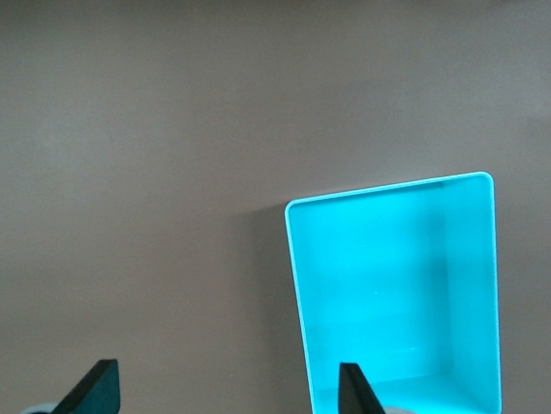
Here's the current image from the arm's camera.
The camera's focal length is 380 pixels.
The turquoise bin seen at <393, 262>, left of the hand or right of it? right
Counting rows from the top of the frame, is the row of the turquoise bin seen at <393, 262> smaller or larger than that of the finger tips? smaller
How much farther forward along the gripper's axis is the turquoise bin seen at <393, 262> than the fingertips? about 0.377 metres
